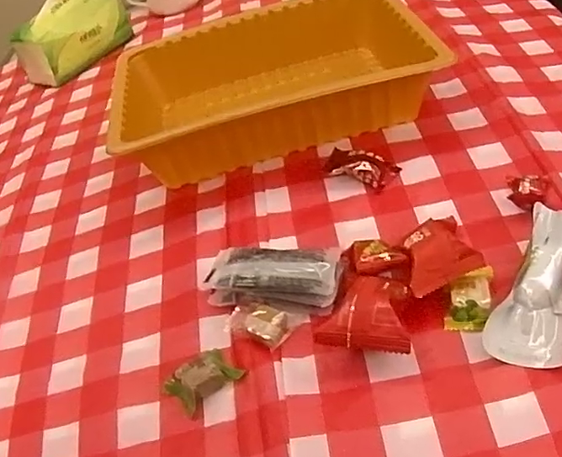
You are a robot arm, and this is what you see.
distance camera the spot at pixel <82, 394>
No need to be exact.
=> 15 inches
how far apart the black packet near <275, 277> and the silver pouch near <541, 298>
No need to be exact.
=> 6 inches
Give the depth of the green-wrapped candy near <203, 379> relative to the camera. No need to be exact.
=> 14 inches
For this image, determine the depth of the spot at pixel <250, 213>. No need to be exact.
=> 19 inches
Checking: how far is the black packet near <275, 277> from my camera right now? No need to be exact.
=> 15 inches
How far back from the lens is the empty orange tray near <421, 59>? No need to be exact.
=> 20 inches
